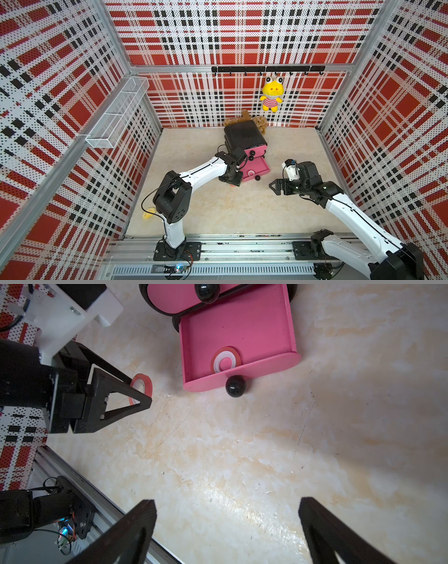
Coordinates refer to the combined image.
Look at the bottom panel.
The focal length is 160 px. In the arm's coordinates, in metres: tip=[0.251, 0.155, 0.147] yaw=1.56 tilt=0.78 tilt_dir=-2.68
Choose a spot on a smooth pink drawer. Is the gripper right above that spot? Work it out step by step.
Smooth pink drawer: at (242, 332)
Where the gripper would land: (266, 482)
Offset right in the picture ≈ -0.025 m
Offset up in the picture ≈ 0.216 m
Picture right, in the arm's axes = (cos(yaw), sin(yaw)) = (cos(1.56), sin(1.56)) = (0.011, 1.000)
Picture up, in the arm's axes = (-sin(yaw), cos(yaw)) = (-1.000, 0.011)
Move = offset right * picture right + offset up * picture up = -0.025 * (0.011, 1.000) + 0.216 * (-1.000, 0.011) = (-0.216, -0.023) m
Goal = tip + move = (0.251, 0.155) + (-0.216, -0.023) = (0.035, 0.132) m
Length of the move = sqrt((-0.216)^2 + (-0.023)^2) = 0.217 m
Lined up (within 0.02 m)? 0.217 >= 0.02, so no
